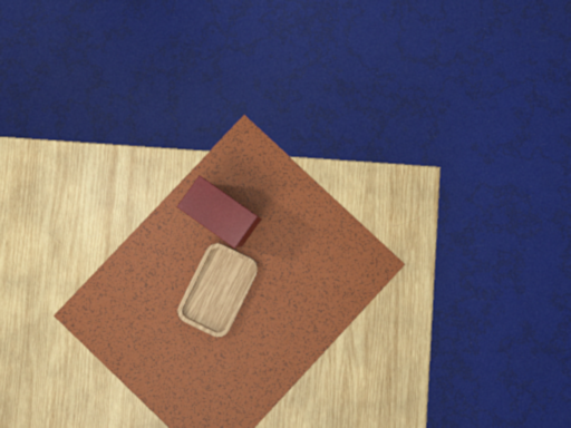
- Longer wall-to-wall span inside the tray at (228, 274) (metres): 0.105 metres
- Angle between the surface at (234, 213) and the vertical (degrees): 90 degrees
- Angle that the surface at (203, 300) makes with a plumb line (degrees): 90 degrees
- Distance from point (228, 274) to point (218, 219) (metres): 0.114 metres
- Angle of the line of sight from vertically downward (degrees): 3 degrees
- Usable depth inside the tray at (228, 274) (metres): 0.009 metres
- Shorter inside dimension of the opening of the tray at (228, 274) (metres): 0.065 metres
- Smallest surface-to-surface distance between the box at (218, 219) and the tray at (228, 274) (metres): 0.009 metres
